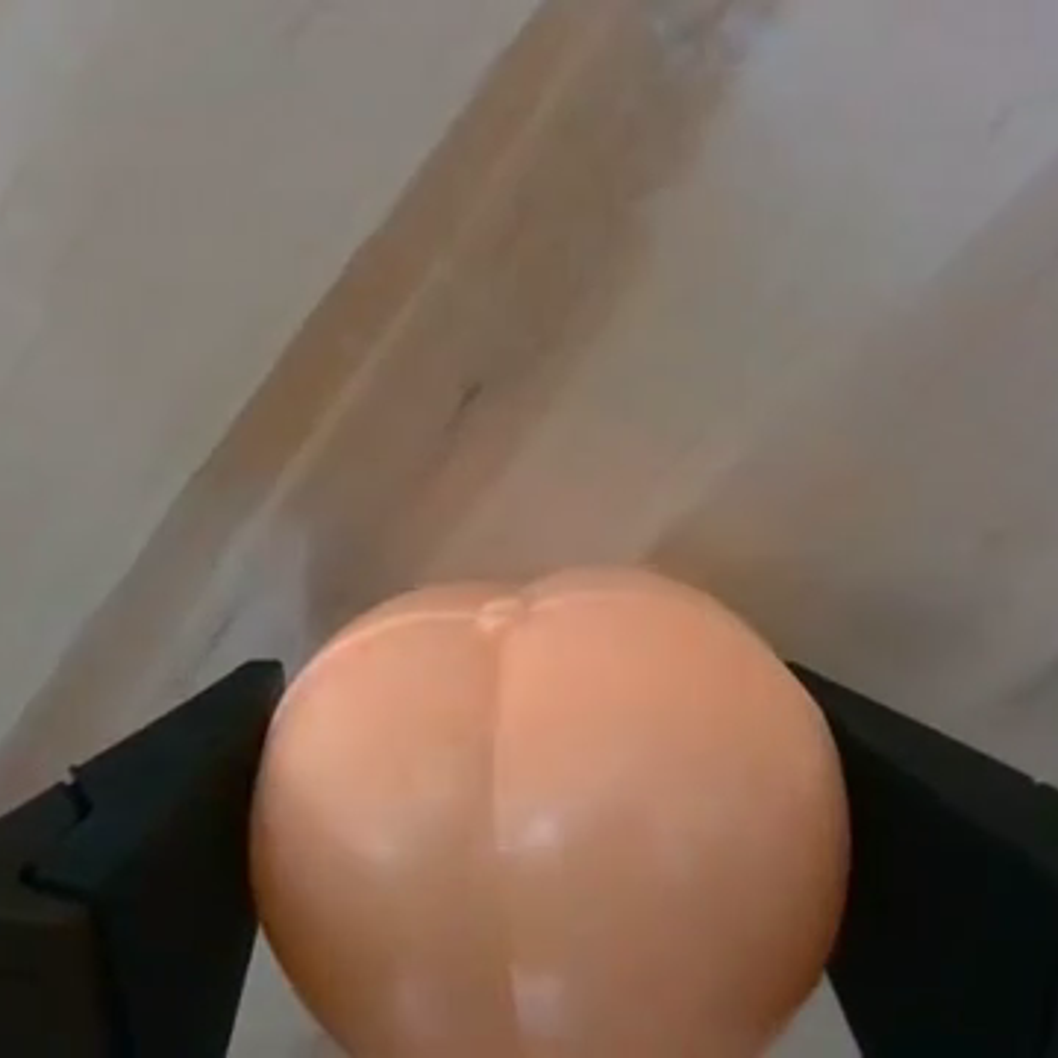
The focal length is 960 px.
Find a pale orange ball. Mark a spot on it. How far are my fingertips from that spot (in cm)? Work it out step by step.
Where the fingertips would meet: at (520, 705), depth ≈ 11.0 cm
Pale orange ball: at (551, 803), depth ≈ 7.2 cm
Forward = object depth − fingertip depth = 7.2 − 11.0 = -3.8 cm
Right of the fingertips ≈ -0.1 cm
Down from the fingertips ≈ 0.1 cm
Straight-line distance = √(forward² + right² + down²) = √((-3.8)² + (-0.1)² + 0.1²) = 3.8 cm
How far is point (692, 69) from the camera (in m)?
0.091
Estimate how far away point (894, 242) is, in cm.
9.6
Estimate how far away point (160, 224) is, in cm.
10.2
